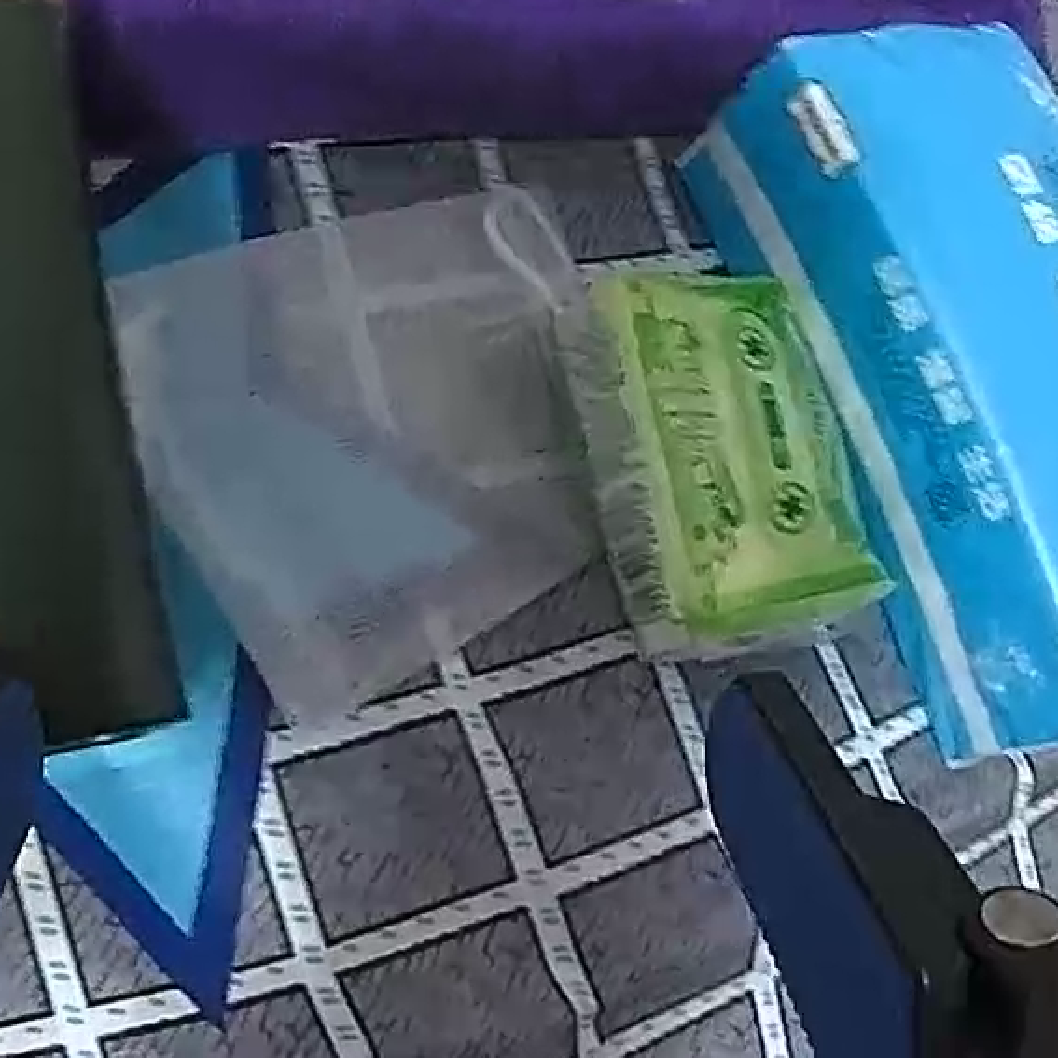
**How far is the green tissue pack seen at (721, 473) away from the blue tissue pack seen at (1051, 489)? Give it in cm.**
Estimated: 6.8 centimetres.

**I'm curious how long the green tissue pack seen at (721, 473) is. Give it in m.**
It measures roughly 0.073 metres.

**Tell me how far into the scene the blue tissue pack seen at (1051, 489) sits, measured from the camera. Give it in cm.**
Looks like 19.4 centimetres.

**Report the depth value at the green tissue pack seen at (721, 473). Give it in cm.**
Approximately 20.5 centimetres.

